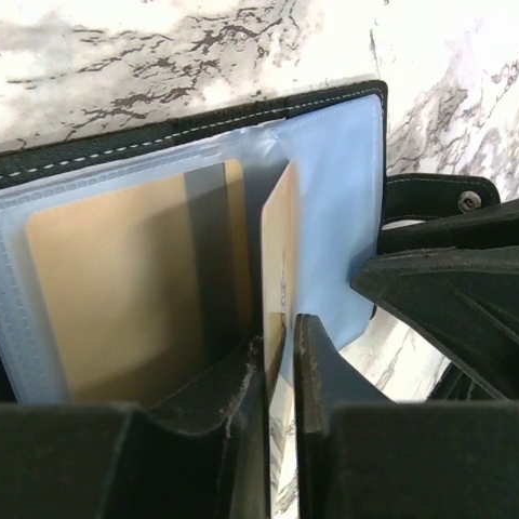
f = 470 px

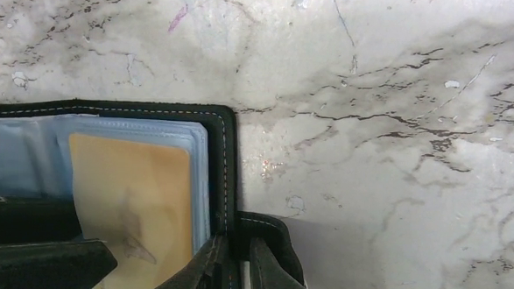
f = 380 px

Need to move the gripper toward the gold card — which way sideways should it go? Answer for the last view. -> left
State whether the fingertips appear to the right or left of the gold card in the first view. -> right
